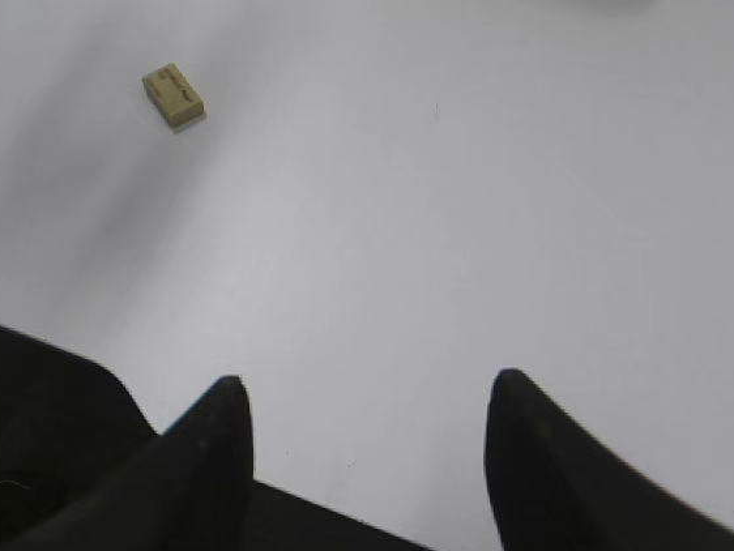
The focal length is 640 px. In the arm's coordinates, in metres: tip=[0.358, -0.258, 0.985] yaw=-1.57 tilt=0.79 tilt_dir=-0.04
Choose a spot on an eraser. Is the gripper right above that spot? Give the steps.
Eraser: pixel (170, 90)
Spot straight below the gripper: (348, 490)
Error right in the picture ~ -0.101 m
Error up in the picture ~ 0.216 m
Picture right, in the arm's axes = (cos(yaw), sin(yaw)) = (cos(-1.57), sin(-1.57)) = (0.001, -1.000)
Picture up, in the arm's axes = (-sin(yaw), cos(yaw)) = (1.000, 0.001)
Move = error right * picture right + error up * picture up = -0.101 * (0.001, -1.000) + 0.216 * (1.000, 0.001) = (0.216, 0.101) m
New position = tip + move = (0.358, -0.258) + (0.216, 0.101) = (0.574, -0.157) m
Length of the move = sqrt(0.216**2 + 0.101**2) = 0.238 m
Lined up (within 0.02 m)? 0.238 >= 0.02, so no
